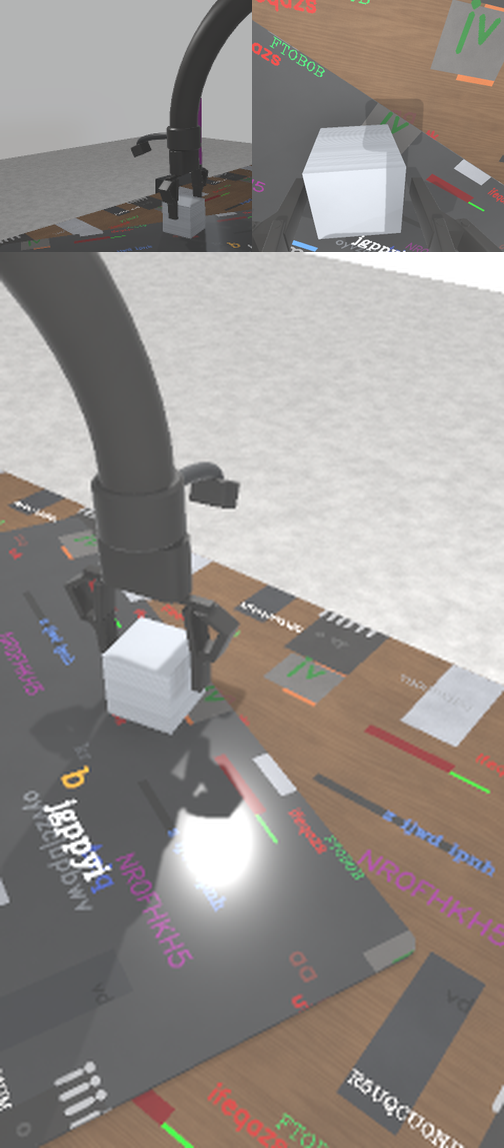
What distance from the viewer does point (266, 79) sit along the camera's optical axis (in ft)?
0.44

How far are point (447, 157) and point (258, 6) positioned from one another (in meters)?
0.21

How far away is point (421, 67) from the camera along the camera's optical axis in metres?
0.15

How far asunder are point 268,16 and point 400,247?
1.019ft

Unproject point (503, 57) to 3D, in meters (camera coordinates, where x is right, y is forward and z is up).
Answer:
(0.106, 0.155, 0.058)

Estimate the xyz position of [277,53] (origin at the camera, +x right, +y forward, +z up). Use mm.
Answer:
(-78, 127, 56)

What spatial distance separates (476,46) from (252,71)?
0.18m

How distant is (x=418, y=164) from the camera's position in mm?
191

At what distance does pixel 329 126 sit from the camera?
0.16m

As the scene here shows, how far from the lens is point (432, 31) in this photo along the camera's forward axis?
0.455 ft

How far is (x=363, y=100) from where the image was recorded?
152mm

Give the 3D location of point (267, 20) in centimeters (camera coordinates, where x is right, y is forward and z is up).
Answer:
(-8.1, 11.9, 7.8)

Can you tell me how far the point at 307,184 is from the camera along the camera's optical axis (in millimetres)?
104

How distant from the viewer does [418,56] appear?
14.5 cm

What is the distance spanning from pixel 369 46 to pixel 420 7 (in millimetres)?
46

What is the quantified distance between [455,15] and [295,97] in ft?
0.47

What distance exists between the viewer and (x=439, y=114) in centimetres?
17.1
